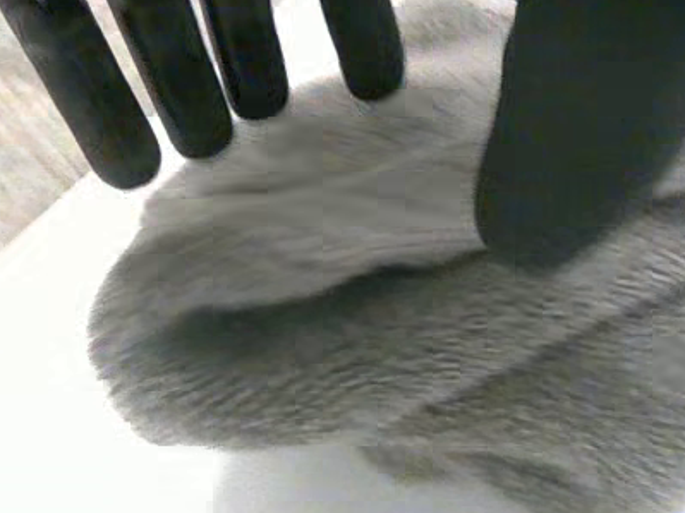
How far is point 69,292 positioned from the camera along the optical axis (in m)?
0.41

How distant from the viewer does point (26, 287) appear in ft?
1.48

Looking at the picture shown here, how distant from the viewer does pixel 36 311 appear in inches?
16.19

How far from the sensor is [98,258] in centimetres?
42.0

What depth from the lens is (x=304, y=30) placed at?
556 mm

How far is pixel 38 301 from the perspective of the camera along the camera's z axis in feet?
1.39

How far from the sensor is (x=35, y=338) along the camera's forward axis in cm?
38.6

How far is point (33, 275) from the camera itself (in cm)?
46.3
